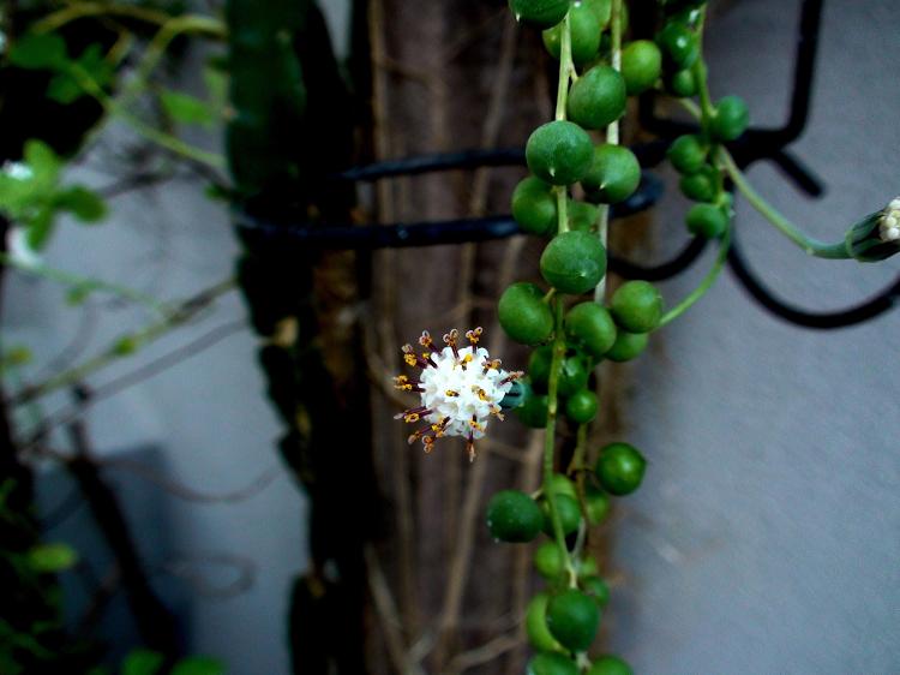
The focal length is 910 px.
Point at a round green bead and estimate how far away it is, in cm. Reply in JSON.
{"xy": [559, 153], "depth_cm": 9.1}
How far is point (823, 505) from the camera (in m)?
0.15
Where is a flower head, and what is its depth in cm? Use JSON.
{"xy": [454, 389], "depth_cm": 9.8}
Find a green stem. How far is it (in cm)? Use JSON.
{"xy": [551, 436], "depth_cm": 10.1}
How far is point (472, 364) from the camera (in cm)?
10.0
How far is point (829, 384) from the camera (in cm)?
15.1
